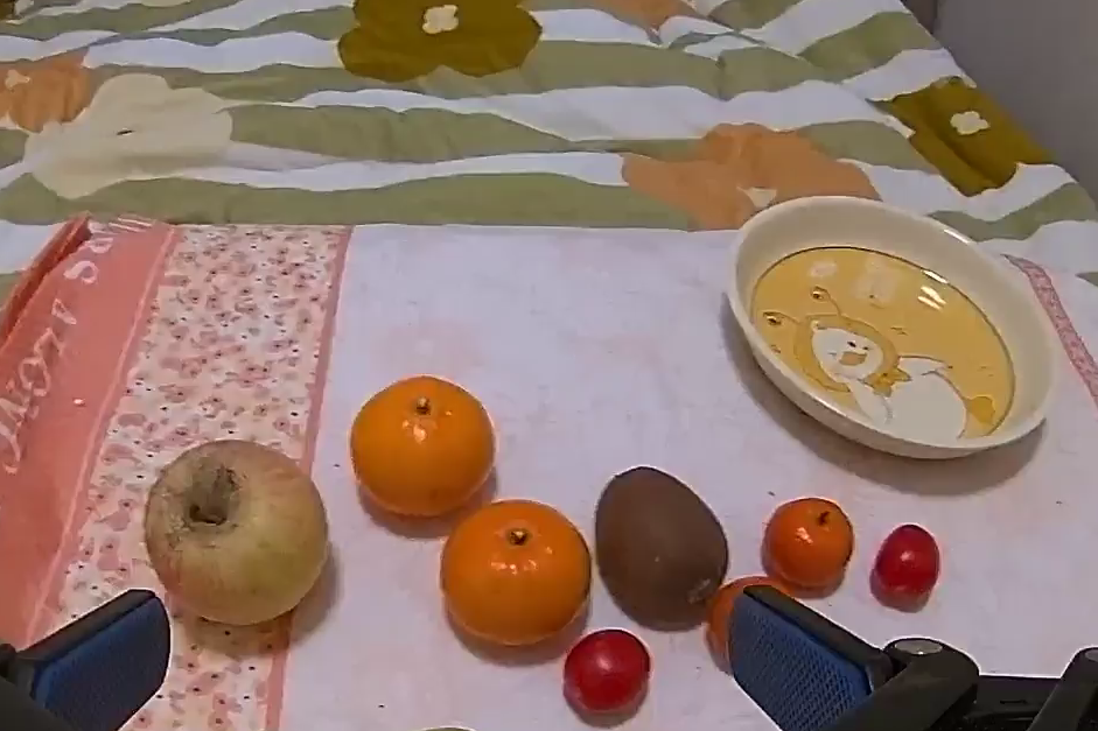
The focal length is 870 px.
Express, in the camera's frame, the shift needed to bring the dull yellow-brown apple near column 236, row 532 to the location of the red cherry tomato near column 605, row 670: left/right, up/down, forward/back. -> 13.4 cm to the right / 5.1 cm down / 0.5 cm back.
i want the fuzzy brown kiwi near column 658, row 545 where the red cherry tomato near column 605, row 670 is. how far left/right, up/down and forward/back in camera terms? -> 2.5 cm to the left / 4.2 cm down / 2.6 cm back.
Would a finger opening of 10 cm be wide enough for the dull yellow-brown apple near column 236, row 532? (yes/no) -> Yes.
